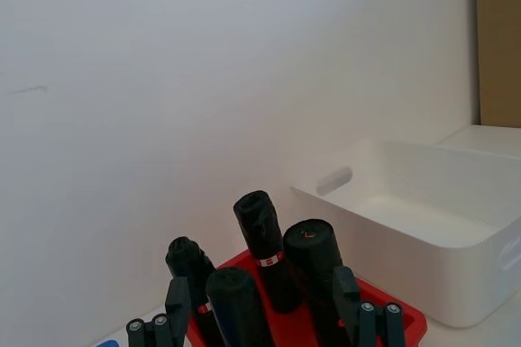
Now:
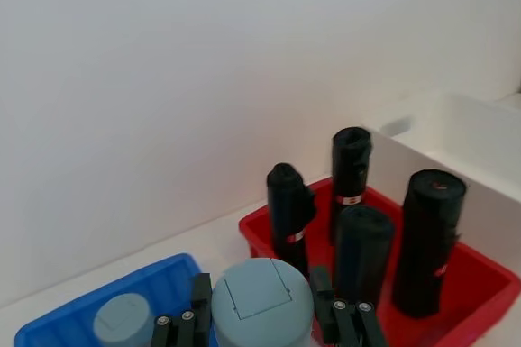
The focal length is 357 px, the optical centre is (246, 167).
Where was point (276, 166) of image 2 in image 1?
[174, 241]
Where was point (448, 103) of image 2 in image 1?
[379, 149]
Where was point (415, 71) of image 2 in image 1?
[346, 125]
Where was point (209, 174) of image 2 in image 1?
[151, 258]
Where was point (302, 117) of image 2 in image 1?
[236, 189]
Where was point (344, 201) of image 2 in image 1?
[262, 263]
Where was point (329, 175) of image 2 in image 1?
hidden
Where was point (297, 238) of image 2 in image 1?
[209, 308]
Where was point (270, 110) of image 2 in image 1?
[200, 188]
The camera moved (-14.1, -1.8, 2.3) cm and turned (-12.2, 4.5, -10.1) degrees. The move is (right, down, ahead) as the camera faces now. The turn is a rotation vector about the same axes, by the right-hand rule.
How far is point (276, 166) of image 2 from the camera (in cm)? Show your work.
Same point in image 1: (174, 241)
Lens distortion: small
Corrected for the turn = (174, 241) rotated by (12.2, -4.5, 10.1) degrees = (141, 149)
Disparity in x = 141 - 276 = -135 px
Pixels from centre = 141 - 246 = -105 px
Depth = (focal length * move right - pixels from centre * move ahead) / disparity = (357 * (-14.1) - (-105) * 2.3) / (-135) = (-5033.7 - (-241.5)) / (-135) = -4792.2 / (-135) = 35.5 cm
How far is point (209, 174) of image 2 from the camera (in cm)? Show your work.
Same point in image 1: (151, 258)
Lens distortion: small
Corrected for the turn = (151, 258) rotated by (12.2, -4.5, 10.1) degrees = (115, 161)
Disparity in x = 115 - 209 = -94 px
Pixels from centre = 115 - 246 = -131 px
Depth = (focal length * move right - pixels from centre * move ahead) / disparity = (357 * (-14.1) - (-131) * 2.3) / (-94) = (-5033.7 - (-301.3)) / (-94) = -4732.4 / (-94) = 50.3 cm
